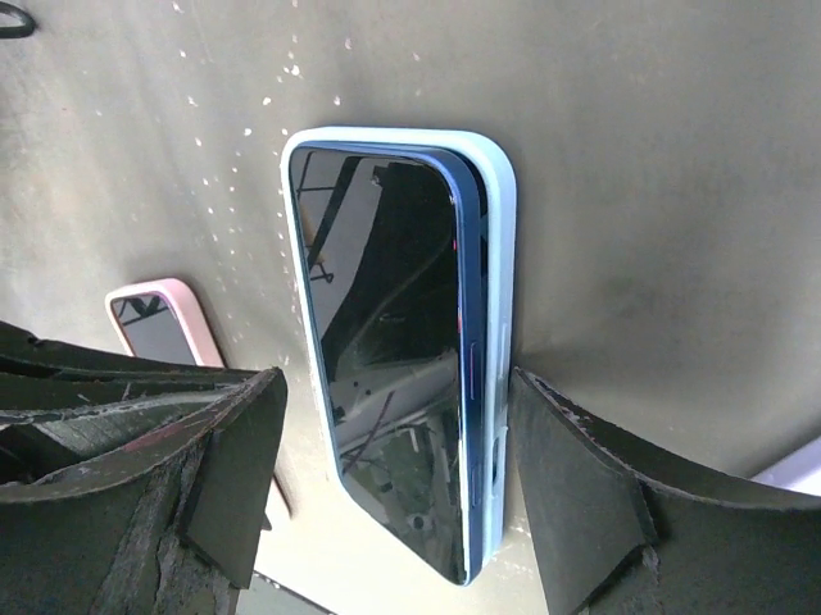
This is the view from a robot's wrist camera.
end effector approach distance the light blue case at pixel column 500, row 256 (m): 0.01
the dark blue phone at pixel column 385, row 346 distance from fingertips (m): 0.01
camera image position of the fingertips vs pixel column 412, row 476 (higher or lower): higher
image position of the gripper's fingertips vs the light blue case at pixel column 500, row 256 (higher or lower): lower
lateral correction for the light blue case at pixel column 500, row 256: right
